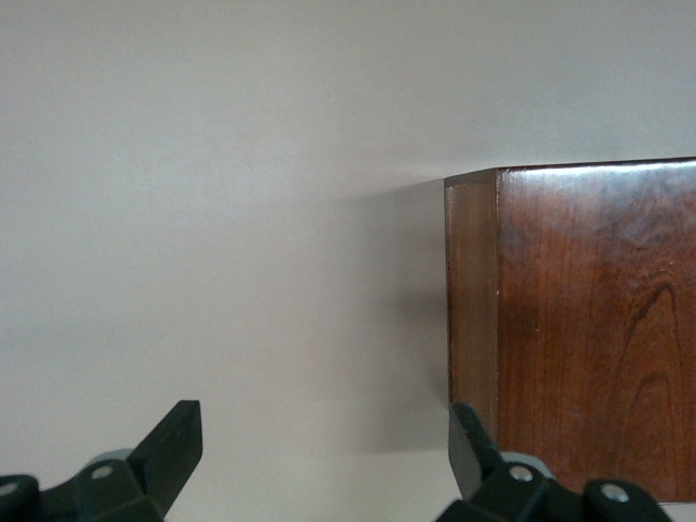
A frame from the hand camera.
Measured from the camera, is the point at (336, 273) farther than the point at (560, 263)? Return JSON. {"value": true}
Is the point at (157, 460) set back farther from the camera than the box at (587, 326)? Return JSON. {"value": false}
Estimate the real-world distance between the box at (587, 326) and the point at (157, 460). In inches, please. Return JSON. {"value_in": 15.4}
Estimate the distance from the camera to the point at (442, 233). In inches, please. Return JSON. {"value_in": 23.2}
